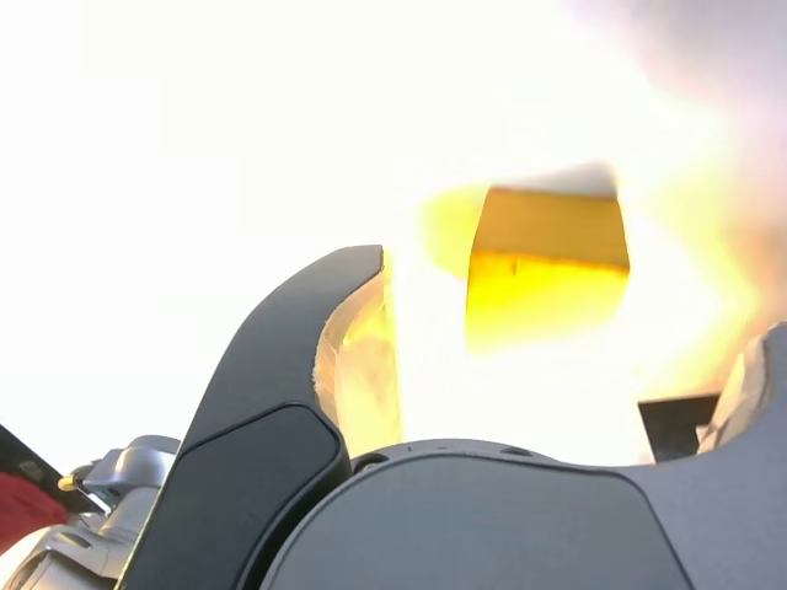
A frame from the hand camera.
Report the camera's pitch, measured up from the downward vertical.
40°.
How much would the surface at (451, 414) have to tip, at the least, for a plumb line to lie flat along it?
90°.
